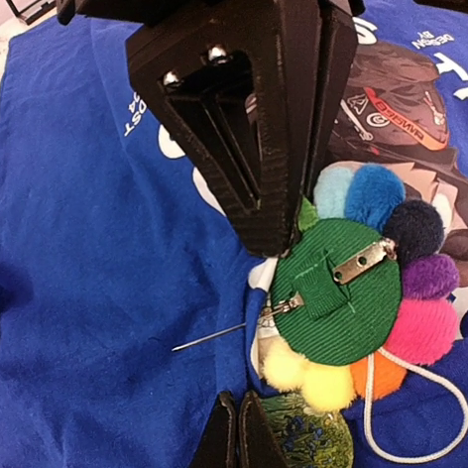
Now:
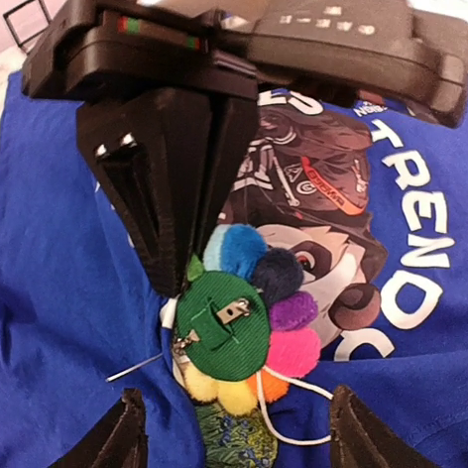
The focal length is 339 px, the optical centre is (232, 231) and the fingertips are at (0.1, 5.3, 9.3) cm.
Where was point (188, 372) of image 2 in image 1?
[272, 349]
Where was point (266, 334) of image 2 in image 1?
[394, 302]
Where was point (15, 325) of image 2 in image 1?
[10, 313]
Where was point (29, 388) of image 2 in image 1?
[29, 393]
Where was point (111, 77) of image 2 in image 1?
out of view
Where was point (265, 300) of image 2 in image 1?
[399, 257]
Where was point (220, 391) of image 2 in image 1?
[310, 378]
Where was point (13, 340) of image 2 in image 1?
[3, 333]
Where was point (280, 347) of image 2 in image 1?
[410, 320]
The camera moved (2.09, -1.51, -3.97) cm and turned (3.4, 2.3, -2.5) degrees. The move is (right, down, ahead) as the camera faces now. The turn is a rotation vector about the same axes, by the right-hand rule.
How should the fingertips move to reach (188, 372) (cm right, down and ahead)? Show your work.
In image 1: (272, 349)
Lens distortion: large, but it has little effect on this depth
Corrected for the turn = (272, 349) rotated by (-3.4, -2.3, 2.5) degrees = (253, 373)
Shift in x = 253 − 188 = 65 px
Pixels from centre = 253 − 232 = 21 px
Depth = (focal length × move right − pixels from centre × move ahead) ÷ shift = (339 × 2.09 − 21 × (-3.97)) ÷ 65 = (708.51 − (-83.37)) ÷ 65 = 791.88 ÷ 65 = 12.2 cm
Right of the camera ≈ -1.7 cm
Down from the camera ≈ 5.4 cm
Offset = (right, down, depth) − fingertips = (-1.7, 5.4, 12.2) − (0.1, 5.3, 9.3) = (-1.8, 0.1, 2.9) cm
Between the fingers? no
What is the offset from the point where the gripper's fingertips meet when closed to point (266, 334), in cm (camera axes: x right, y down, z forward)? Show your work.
In image 1: (394, 302)
Lens distortion: too large to triangulate
Depth ≈ 10.5 cm
Right of the camera = (x − centre x) × depth ÷ focal length = (266 − 232) × 10.5 ÷ 339 = 1.1 cm
Down from the camera = (y − centre y) × depth ÷ focal length = (334 − 231) × 10.5 ÷ 339 = 3.2 cm
Offset = (right, down, depth) − fingertips = (1.1, 3.2, 10.5) − (0.1, 5.3, 9.3) = (1.0, -2.1, 1.2) cm
Between the fingers? no
